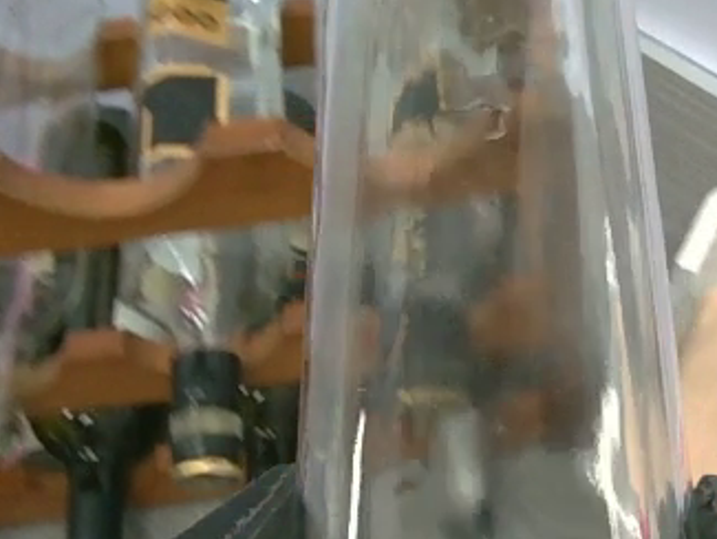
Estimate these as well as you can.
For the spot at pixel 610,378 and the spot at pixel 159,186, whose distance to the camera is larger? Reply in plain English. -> It's the spot at pixel 159,186.
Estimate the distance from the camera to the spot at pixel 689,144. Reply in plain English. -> Estimated at 63.9 cm.
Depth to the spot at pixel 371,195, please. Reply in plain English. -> Looks like 14.5 cm.
